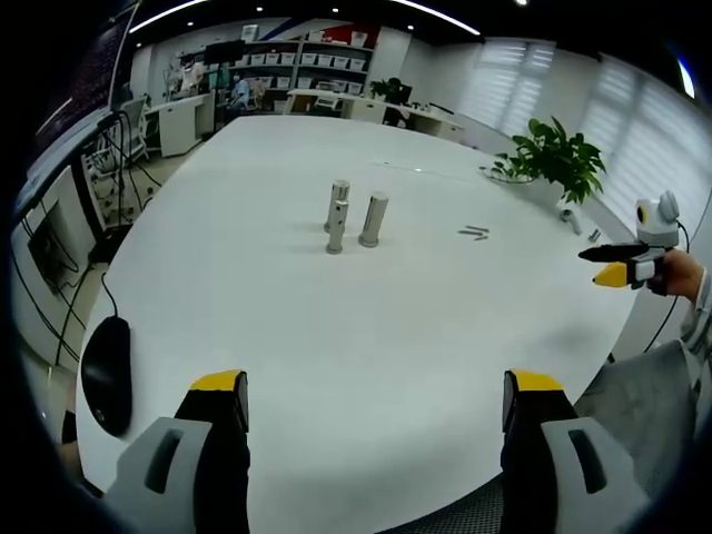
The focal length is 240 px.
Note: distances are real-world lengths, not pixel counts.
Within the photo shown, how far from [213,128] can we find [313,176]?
3.63 meters

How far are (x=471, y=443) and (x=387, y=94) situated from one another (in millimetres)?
3536

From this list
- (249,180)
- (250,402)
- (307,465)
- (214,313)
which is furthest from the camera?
(249,180)

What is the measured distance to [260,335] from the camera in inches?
6.88

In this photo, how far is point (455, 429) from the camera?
5.95 inches

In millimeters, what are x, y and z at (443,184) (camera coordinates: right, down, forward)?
(170, -210, 518)

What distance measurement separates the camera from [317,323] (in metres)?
0.20

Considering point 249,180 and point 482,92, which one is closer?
point 249,180

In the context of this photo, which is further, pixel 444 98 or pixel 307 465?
pixel 444 98

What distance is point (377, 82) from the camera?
244.1 cm

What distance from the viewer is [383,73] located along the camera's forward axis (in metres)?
3.61

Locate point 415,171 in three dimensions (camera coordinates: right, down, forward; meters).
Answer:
(0.106, -0.244, 0.532)

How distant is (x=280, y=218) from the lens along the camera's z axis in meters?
0.29

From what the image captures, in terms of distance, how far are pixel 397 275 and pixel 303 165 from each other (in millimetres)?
317

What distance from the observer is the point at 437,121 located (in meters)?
2.65

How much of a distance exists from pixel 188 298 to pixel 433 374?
0.778 feet

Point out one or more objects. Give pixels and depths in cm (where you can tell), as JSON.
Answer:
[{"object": "cotter pins", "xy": [475, 233], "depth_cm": 38.1}, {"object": "potted plant", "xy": [551, 156], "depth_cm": 58.1}, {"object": "dark mouse", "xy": [107, 375]}]

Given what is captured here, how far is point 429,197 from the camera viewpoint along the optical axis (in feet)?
1.43
